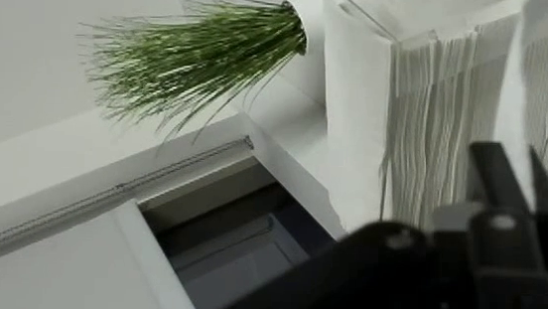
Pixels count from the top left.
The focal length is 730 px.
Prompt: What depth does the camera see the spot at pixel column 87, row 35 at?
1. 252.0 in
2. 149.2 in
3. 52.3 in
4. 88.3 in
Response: 3

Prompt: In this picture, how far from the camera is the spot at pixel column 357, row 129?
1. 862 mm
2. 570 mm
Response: 2

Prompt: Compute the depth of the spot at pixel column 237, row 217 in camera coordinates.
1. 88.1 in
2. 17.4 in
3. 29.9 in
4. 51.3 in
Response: 4

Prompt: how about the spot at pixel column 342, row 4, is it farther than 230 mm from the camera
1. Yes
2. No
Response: 1

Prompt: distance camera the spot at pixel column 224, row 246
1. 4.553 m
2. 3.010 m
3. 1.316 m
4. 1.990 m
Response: 3

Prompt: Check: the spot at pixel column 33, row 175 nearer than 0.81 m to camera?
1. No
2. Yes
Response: 1

